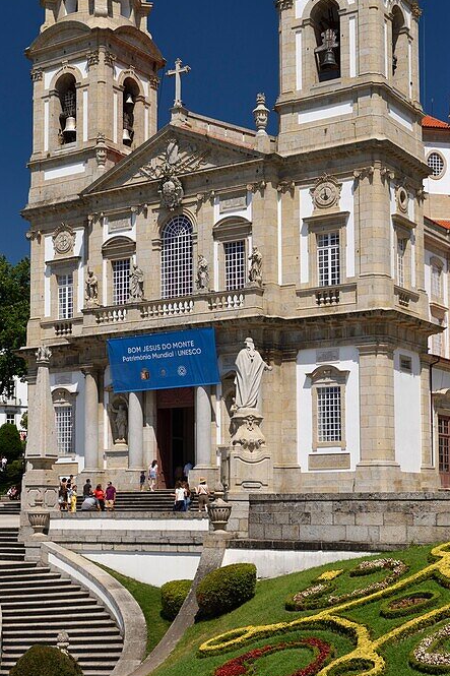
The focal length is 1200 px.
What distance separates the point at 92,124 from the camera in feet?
147

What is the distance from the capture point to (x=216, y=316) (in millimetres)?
38325

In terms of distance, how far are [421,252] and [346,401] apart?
20.1 feet

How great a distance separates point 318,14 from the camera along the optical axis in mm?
39608

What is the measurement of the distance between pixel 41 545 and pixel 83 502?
5145 mm

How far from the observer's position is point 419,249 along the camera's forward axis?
130ft

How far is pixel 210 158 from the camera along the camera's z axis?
4033 cm

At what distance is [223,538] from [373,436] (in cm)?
1161

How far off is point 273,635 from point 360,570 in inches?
98.2

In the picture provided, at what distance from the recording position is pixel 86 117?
45085mm

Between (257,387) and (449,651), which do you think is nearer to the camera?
(449,651)

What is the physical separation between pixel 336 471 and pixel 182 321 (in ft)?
22.8

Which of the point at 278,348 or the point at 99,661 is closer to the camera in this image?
the point at 99,661

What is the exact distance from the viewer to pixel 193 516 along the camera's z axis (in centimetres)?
2818

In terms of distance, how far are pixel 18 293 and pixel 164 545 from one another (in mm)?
31590

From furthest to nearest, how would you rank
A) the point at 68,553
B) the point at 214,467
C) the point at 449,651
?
the point at 214,467 → the point at 68,553 → the point at 449,651

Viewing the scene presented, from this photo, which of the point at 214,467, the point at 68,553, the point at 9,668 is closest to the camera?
the point at 9,668

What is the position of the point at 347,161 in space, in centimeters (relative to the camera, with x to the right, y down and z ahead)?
(389, -559, 3778)

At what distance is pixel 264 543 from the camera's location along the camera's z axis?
80.3 ft

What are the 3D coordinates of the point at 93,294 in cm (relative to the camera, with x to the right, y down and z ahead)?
(-462, -154, 4239)

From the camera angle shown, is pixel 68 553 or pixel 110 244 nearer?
pixel 68 553

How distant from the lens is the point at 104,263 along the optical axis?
42.8 m

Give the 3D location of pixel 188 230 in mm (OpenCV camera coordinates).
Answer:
(-1247, -3668, 40842)
